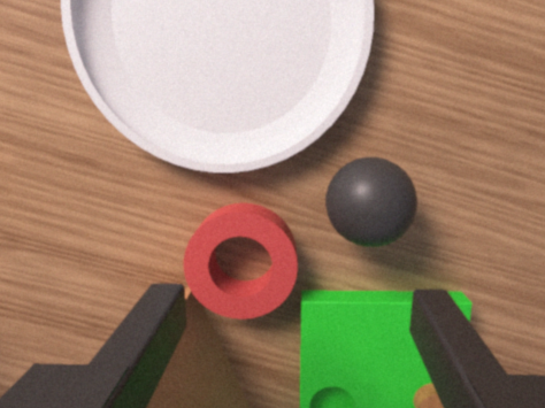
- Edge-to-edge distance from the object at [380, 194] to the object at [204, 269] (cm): 2.2
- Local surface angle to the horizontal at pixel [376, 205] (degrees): 10
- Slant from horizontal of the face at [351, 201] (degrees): 37
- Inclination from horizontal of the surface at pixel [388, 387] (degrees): 0
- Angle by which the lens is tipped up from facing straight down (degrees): 14
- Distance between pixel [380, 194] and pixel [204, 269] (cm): 9.4
